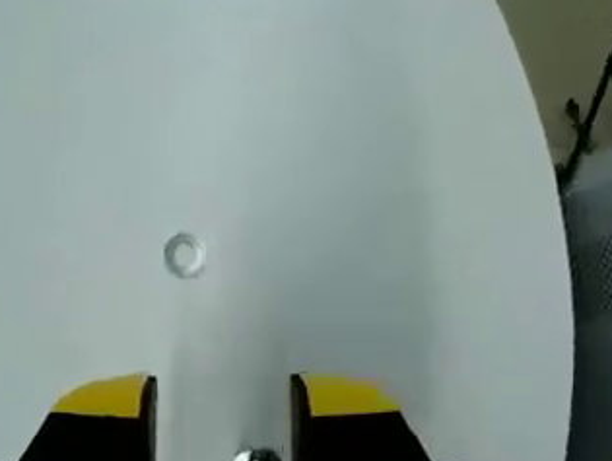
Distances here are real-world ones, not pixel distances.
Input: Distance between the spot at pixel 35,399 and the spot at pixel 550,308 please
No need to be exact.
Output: approx. 25 centimeters
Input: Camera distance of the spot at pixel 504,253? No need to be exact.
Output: approx. 18 centimeters
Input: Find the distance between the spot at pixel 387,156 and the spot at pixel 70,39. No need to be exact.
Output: approx. 19 centimeters
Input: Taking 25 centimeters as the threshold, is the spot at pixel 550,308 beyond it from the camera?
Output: nope
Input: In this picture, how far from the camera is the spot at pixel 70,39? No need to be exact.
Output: approx. 20 centimeters
